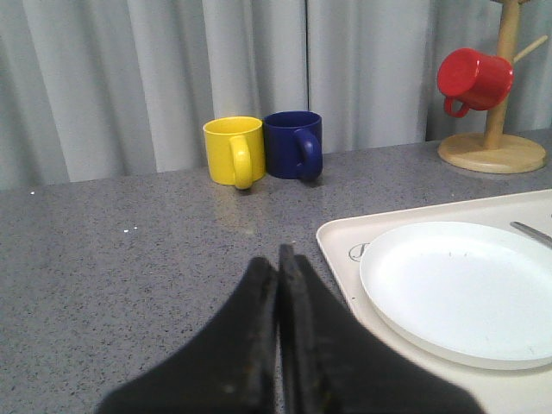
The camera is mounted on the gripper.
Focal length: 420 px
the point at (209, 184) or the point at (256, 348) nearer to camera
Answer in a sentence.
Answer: The point at (256, 348) is closest.
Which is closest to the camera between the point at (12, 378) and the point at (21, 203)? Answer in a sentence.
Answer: The point at (12, 378) is closest.
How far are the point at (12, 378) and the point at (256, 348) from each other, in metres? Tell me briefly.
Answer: Around 0.348 meters.
